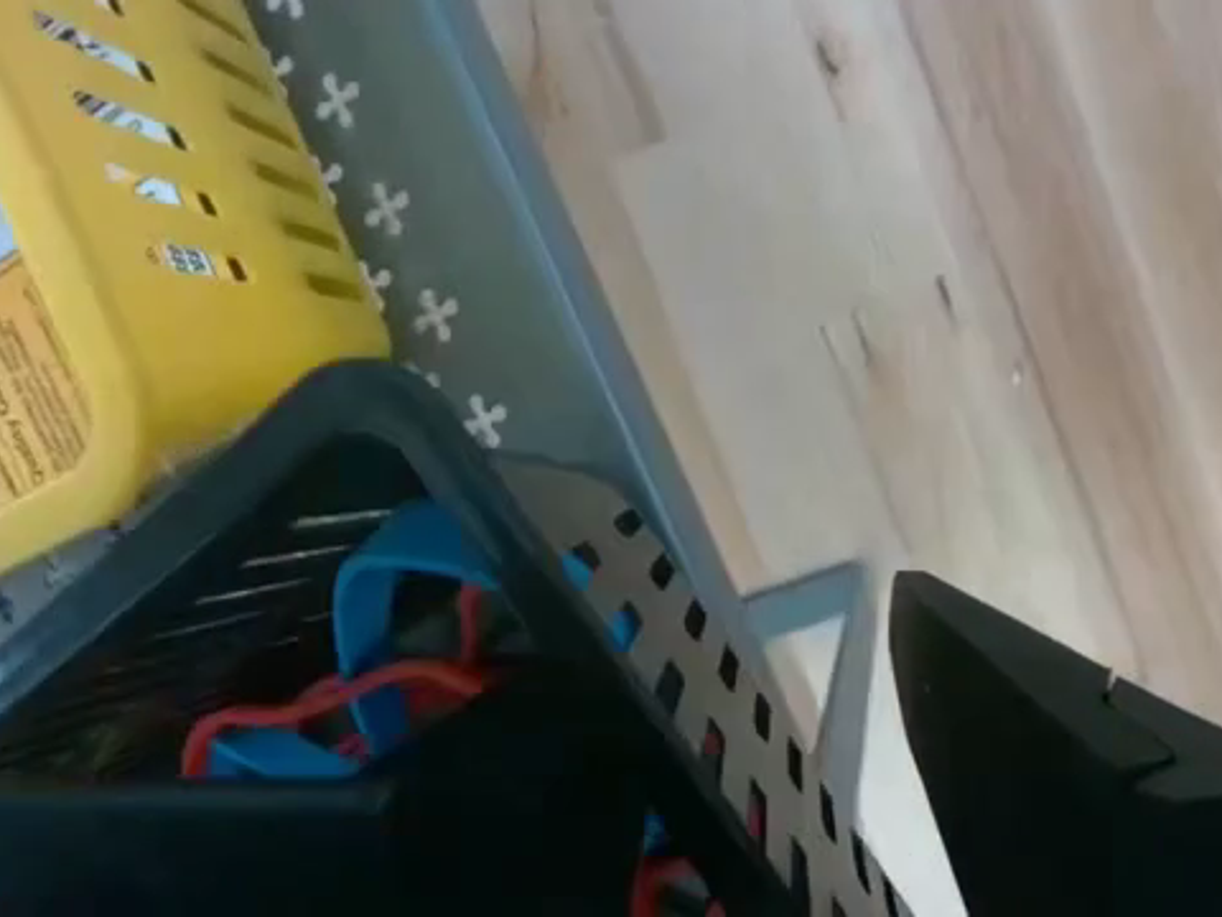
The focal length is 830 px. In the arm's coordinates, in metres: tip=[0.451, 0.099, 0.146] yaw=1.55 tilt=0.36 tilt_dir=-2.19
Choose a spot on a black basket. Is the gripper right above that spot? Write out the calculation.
Black basket: at (658, 640)
Going straight down, the gripper lands at: (786, 610)
Gap right in the picture ~ -0.009 m
Gap up in the picture ~ 0.004 m
Picture right, in the arm's axes = (cos(yaw), sin(yaw)) = (cos(1.55), sin(1.55)) = (0.021, 1.000)
Picture up, in the arm's axes = (-sin(yaw), cos(yaw)) = (-1.000, 0.021)
Move = gap right * picture right + gap up * picture up = -0.009 * (0.021, 1.000) + 0.004 * (-1.000, 0.021) = (-0.004, -0.009) m
Target = tip + move = (0.451, 0.099) + (-0.004, -0.009) = (0.447, 0.090) m
Distance to move = sqrt((-0.004)**2 + (-0.009)**2) = 0.010 m
Lined up (within 0.02 m)? 0.010 < 0.02, so yes
